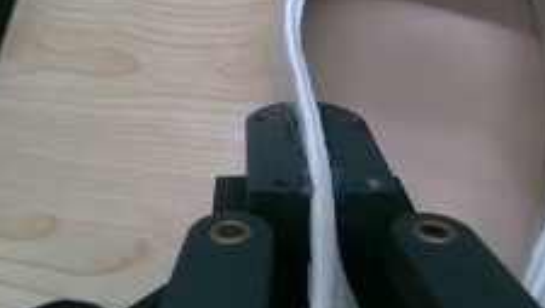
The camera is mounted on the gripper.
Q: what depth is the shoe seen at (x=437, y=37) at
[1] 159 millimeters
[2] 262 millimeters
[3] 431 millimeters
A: 1
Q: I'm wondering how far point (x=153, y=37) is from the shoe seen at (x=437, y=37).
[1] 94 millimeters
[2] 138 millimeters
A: 1
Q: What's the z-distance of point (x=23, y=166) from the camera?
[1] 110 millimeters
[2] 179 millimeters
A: 2
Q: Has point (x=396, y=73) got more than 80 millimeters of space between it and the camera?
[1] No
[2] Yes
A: 2
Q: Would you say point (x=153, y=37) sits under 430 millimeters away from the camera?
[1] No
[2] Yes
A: 2
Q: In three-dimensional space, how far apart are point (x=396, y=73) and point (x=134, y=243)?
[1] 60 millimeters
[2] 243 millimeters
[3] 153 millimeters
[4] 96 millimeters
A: 4
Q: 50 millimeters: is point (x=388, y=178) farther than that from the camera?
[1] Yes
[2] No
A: 1
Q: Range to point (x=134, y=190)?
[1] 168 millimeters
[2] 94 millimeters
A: 1
